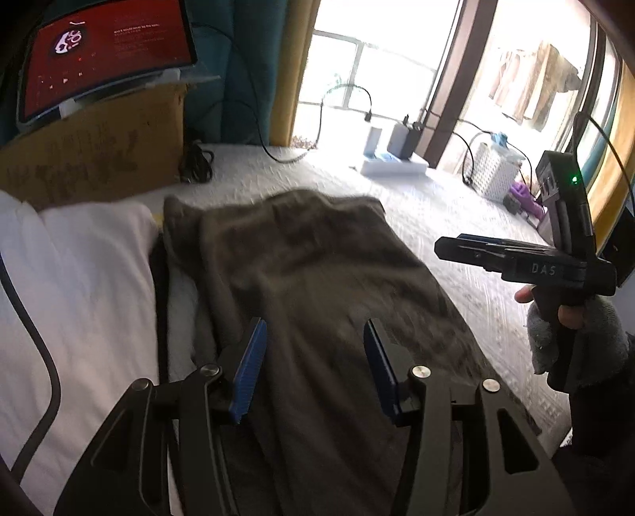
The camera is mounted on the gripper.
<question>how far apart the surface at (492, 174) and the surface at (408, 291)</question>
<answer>The distance from the surface at (492, 174) to the surface at (408, 291) is 46.0 cm.</answer>
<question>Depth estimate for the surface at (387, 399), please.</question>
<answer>As far as I can tell, the surface at (387, 399) is 7.2 cm from the camera.</answer>
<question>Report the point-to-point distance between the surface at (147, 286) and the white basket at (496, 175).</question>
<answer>distance from the surface at (147, 286) to the white basket at (496, 175) is roughly 64.0 cm</answer>
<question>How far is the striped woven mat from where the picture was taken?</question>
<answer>There isn't a striped woven mat in this view.</answer>
